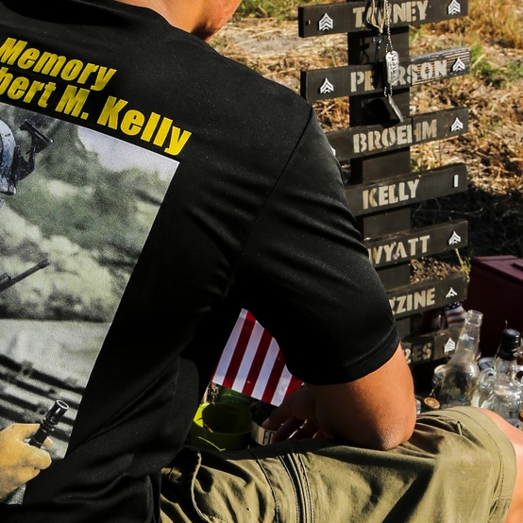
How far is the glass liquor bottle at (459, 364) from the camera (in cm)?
363.3
